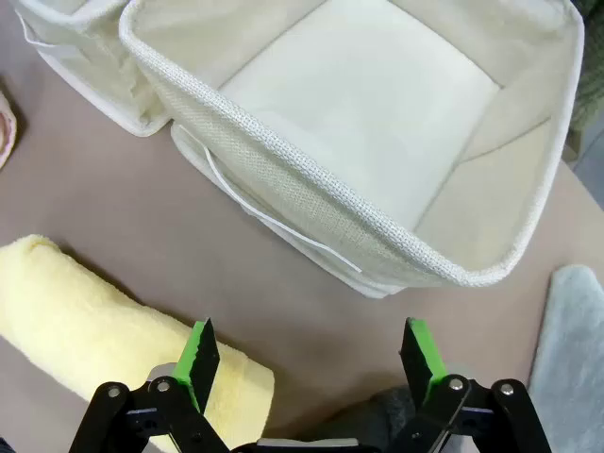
Give me the range from the camera to the point at (326,286).

~254mm

I want to know how far the point at (434,174) is from the camera.

~277mm

Distance from camera: which is greater, the point at (197,418) or the point at (506,75)?

The point at (506,75)

Kindly provide the distance between the point at (434,174) and the point at (197,418).

~263mm

Depth reading at the point at (133,419)?

~85mm

Give the depth of the point at (568,243) relative to the camera.

~294mm

Measure how far the point at (133,419) and the point at (326,286) are from each other.

~183mm

What's the spatial distance between the point at (568,243) and the point at (506,75)?

~191mm

